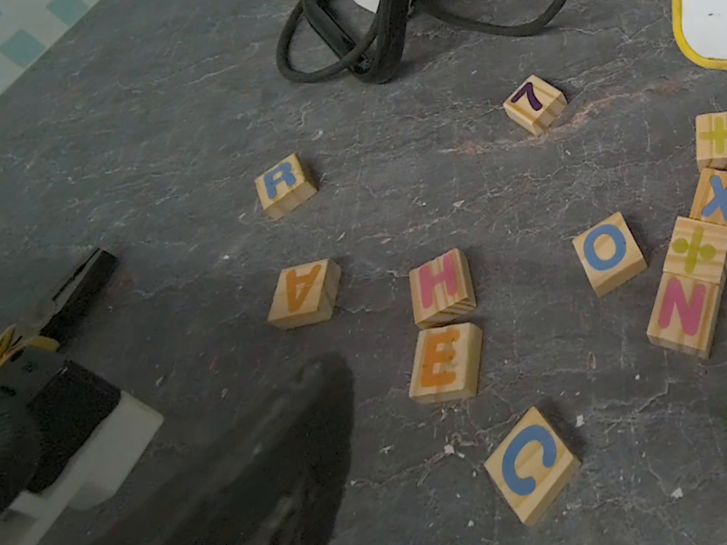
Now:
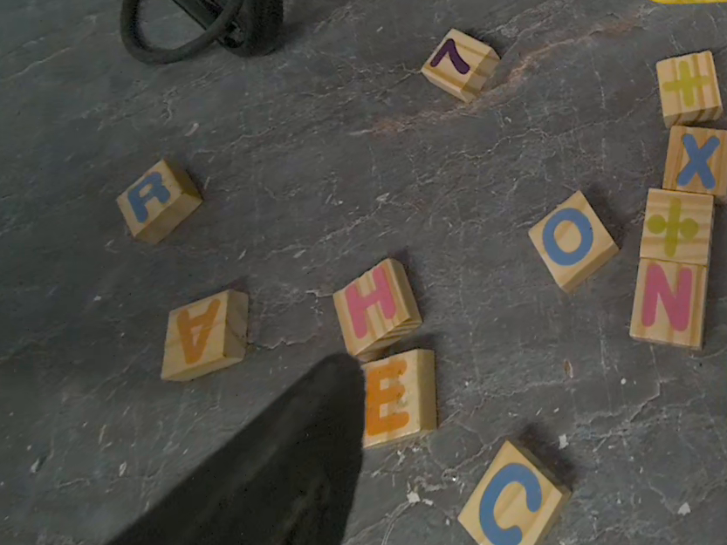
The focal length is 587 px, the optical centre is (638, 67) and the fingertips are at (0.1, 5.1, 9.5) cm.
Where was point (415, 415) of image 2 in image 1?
[462, 376]
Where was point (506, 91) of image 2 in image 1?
[569, 129]
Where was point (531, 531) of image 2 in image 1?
[544, 483]
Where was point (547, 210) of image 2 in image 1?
[590, 226]
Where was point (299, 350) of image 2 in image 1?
[374, 317]
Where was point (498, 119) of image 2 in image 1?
[560, 151]
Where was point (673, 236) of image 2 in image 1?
[693, 257]
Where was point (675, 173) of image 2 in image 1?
[701, 206]
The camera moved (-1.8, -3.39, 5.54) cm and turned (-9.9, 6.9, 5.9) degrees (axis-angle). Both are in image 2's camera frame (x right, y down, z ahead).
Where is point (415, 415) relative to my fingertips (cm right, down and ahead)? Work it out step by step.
Same point in image 1: (462, 376)
Lens distortion: small
With the camera's turn undone = (462, 376) rotated by (9.9, -6.9, -5.9) degrees = (425, 284)
Parallax in y = 284 - 415 = -131 px
Pixels from centre = 284 - 67 = 217 px
Depth = (focal length * move down - pixels from centre * move ahead) / parallax = (587 * (-3.39) - 217 * 5.54) / (-131) = (-1989.93 - 1202.18) / (-131) = -3192.11 / (-131) = 24.4 cm
Right of the camera ≈ -9.3 cm
Down from the camera ≈ 13.6 cm
Offset = (right, down, depth) - fingertips = (-9.3, 13.6, 24.4) - (0.1, 5.1, 9.5) = (-9.4, 8.5, 14.9) cm
Between the fingers? no
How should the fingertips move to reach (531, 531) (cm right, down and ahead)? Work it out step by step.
Same point in image 1: (544, 483)
Lens distortion: small
With the camera's turn undone = (544, 483) rotated by (9.9, -6.9, -5.9) degrees = (518, 363)
Parallax in y = 363 - 531 = -168 px
Pixels from centre = 363 - 67 = 296 px
Depth = (focal length * move down - pixels from centre * move ahead) / parallax = (587 * (-3.39) - 296 * 5.54) / (-168) = (-1989.93 - 1639.84) / (-168) = -3629.77 / (-168) = 21.6 cm
Right of the camera ≈ -3.9 cm
Down from the camera ≈ 16.0 cm
Offset = (right, down, depth) - fingertips = (-3.9, 16.0, 21.6) - (0.1, 5.1, 9.5) = (-4.0, 10.9, 12.1) cm
Between the fingers? no
